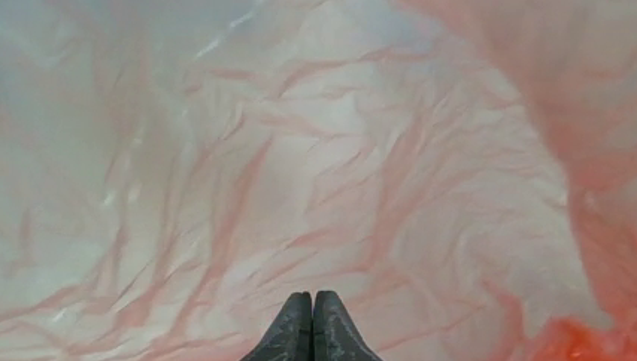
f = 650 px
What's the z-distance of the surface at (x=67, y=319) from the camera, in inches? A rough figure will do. 12 in.
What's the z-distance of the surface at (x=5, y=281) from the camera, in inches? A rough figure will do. 12 in.
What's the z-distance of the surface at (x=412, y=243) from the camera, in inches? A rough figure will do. 11 in.
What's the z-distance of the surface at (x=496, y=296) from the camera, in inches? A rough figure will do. 11 in.
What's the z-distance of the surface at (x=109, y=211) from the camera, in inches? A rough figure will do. 12 in.
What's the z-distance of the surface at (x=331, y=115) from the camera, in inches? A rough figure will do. 11 in.
